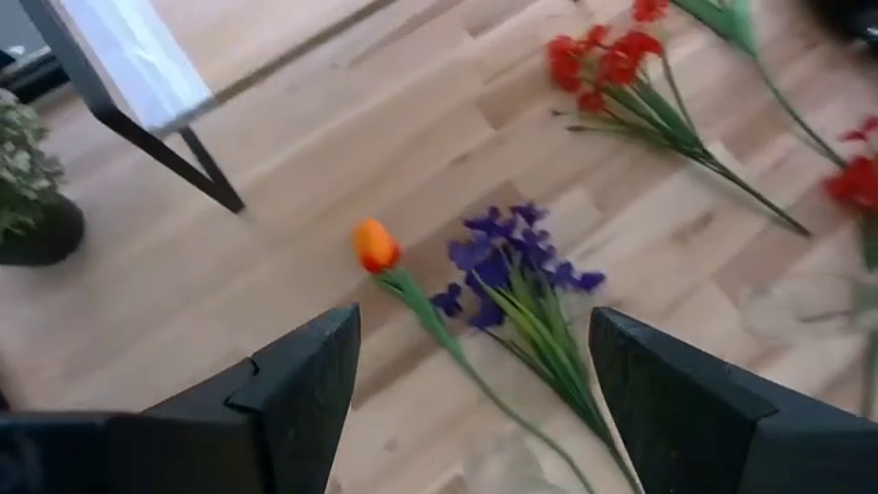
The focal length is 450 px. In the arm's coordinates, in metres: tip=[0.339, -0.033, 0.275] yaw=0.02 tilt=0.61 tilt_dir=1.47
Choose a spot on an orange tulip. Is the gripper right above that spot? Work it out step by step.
Orange tulip: at (376, 246)
Where the gripper would land: (428, 357)
Offset right in the picture: about -0.044 m
Offset up in the picture: about 0.088 m
Picture right, in the arm's axes = (cos(yaw), sin(yaw)) = (cos(0.02), sin(0.02)) = (1.000, 0.020)
Picture up, in the arm's axes = (-sin(yaw), cos(yaw)) = (-0.020, 1.000)
Move = offset right * picture right + offset up * picture up = -0.044 * (1.000, 0.020) + 0.088 * (-0.020, 1.000) = (-0.046, 0.087) m
New position = tip + move = (0.339, -0.033) + (-0.046, 0.087) = (0.293, 0.054) m
Length of the move = sqrt((-0.046)^2 + 0.087^2) = 0.098 m
Lined up (within 0.02 m)? 0.098 >= 0.02, so no
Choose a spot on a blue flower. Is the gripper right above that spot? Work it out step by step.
Blue flower: at (446, 301)
Where the gripper would land: (428, 357)
Offset right in the picture: about 0.015 m
Offset up in the picture: about 0.048 m
Picture right, in the arm's axes = (cos(yaw), sin(yaw)) = (cos(0.02), sin(0.02)) = (1.000, 0.020)
Picture up, in the arm's axes = (-sin(yaw), cos(yaw)) = (-0.020, 1.000)
Move = offset right * picture right + offset up * picture up = 0.015 * (1.000, 0.020) + 0.048 * (-0.020, 1.000) = (0.014, 0.048) m
New position = tip + move = (0.339, -0.033) + (0.014, 0.048) = (0.353, 0.015) m
Length of the move = sqrt(0.014^2 + 0.048^2) = 0.050 m
Lined up (within 0.02 m)? 0.050 >= 0.02, so no
